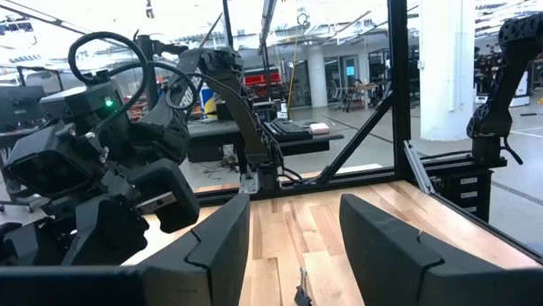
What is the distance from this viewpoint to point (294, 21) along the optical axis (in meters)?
4.379

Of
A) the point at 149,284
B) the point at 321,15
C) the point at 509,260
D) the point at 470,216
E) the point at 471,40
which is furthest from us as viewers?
the point at 321,15

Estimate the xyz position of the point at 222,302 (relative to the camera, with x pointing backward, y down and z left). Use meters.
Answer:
(-0.067, 0.034, 0.011)

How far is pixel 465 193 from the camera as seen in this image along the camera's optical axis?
729 millimetres

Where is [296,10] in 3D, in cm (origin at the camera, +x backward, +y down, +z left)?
(-432.5, -209.0, -35.9)

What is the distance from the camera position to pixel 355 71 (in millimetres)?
4544

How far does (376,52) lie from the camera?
175.21 inches

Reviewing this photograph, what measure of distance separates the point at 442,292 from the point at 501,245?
475 millimetres

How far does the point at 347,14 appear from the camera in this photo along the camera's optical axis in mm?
4323

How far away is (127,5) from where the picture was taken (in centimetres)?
386.9

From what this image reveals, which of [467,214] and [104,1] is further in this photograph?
[104,1]

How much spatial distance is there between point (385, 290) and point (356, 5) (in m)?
4.866

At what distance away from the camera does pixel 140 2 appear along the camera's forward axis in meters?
3.904

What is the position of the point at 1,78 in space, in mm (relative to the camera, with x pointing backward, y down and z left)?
(-3656, -935, 3409)

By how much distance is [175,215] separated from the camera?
246mm

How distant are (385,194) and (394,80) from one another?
278 millimetres

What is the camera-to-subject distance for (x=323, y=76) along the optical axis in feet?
14.607

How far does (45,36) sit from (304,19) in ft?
11.433

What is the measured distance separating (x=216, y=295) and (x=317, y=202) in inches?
21.90

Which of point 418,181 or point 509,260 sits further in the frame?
point 418,181

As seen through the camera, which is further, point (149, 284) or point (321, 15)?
point (321, 15)

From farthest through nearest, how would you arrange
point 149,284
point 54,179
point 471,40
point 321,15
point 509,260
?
point 321,15 → point 471,40 → point 509,260 → point 54,179 → point 149,284

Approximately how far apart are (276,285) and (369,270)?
1.074 ft
